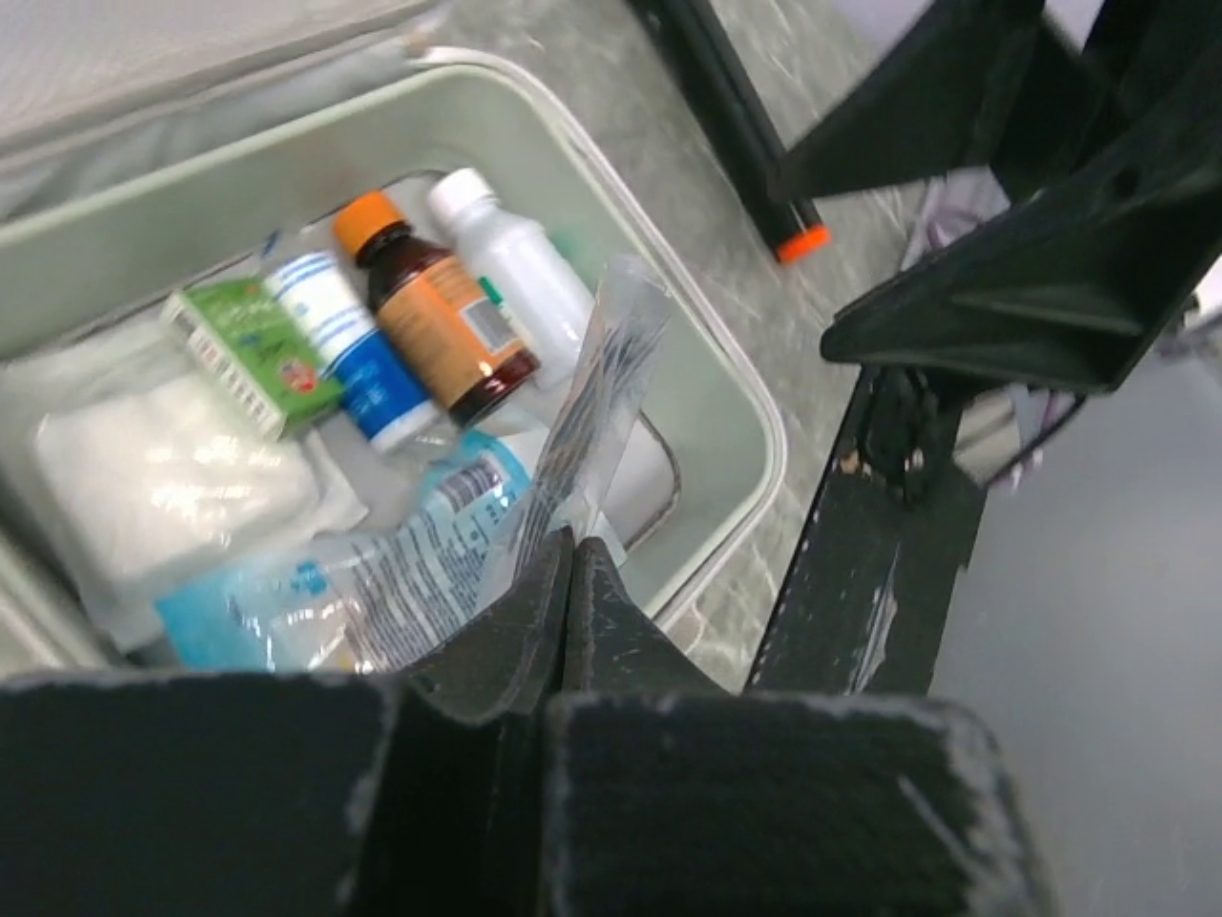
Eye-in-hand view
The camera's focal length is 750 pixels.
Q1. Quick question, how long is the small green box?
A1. Roughly 6cm

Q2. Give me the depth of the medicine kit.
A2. Roughly 23cm

